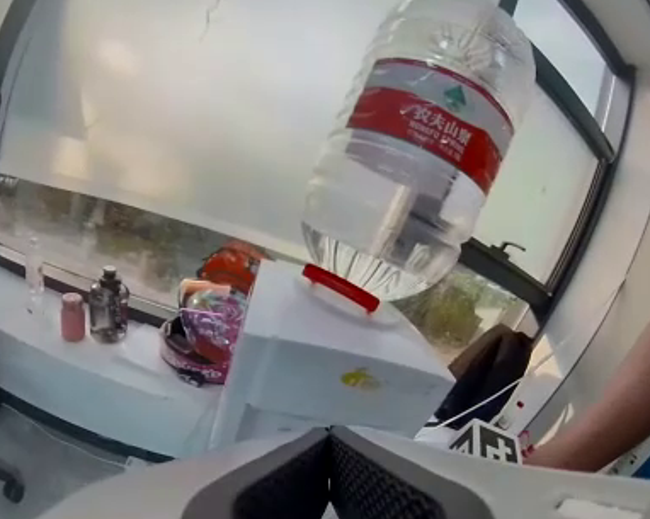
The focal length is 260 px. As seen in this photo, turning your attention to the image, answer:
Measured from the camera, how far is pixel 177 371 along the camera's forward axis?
0.64 meters

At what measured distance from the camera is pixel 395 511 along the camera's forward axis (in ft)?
0.16

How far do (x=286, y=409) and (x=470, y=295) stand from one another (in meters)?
1.06

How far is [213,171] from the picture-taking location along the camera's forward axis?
30.99 inches

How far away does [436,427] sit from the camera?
85.0cm

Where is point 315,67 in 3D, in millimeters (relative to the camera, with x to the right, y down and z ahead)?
(-32, -622, 747)

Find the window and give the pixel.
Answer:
[213, 97]

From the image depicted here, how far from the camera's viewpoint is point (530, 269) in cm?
102.1

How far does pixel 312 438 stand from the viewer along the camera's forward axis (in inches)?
3.42

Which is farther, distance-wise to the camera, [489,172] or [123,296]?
[123,296]

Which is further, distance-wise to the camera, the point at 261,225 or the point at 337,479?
the point at 261,225

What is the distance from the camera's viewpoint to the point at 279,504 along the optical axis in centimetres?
5.6

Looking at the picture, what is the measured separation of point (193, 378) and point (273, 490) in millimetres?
723

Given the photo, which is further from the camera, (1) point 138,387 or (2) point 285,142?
(2) point 285,142

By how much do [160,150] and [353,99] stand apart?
73.0cm

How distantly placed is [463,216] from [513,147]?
87.8cm

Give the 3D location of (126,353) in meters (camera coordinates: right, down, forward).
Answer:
(-0.606, 0.267, 0.637)

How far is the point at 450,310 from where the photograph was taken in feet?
3.51
